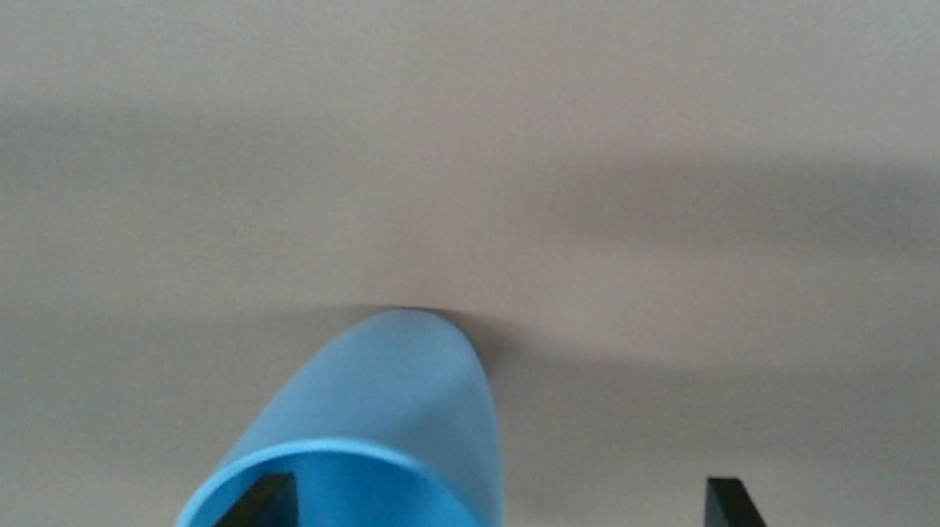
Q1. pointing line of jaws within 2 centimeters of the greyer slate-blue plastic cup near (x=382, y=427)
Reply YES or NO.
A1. NO

